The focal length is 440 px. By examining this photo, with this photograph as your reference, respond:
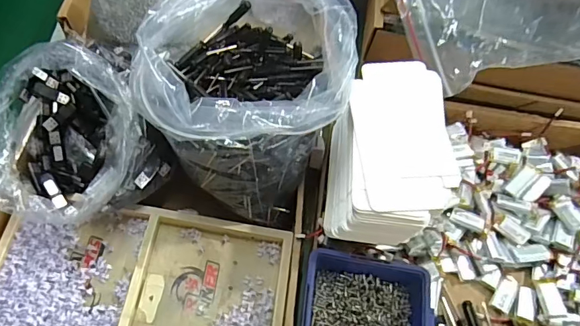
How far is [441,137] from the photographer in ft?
1.54

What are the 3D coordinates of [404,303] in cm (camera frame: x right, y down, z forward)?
(11.5, 14.5, 47.3)

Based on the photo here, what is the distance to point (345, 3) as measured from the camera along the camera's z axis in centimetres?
41.9

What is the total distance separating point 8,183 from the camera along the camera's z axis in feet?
1.48

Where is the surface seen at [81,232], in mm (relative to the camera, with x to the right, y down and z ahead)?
(-248, 82, 495)

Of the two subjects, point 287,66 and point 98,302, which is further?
point 287,66

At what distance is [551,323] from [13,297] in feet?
1.91

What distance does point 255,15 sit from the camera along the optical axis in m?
0.67

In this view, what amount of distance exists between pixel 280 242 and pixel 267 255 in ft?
0.07

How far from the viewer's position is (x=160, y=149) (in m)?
0.49

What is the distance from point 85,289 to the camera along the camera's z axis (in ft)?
1.52

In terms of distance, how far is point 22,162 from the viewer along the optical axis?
48.3 centimetres

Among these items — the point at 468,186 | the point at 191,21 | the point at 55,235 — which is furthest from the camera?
the point at 468,186

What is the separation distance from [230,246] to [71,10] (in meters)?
0.41

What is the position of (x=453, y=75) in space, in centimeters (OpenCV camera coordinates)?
(17.1, -9.4, 50.1)

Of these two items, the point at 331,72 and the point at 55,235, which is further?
the point at 55,235

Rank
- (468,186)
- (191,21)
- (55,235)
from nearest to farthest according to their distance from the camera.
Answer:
(191,21) → (55,235) → (468,186)

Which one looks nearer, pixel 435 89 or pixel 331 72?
pixel 331 72

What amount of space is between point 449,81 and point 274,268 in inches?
11.02

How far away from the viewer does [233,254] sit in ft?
1.67

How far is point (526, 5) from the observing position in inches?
20.06

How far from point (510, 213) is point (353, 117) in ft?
0.76

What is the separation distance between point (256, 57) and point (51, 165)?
0.29 metres
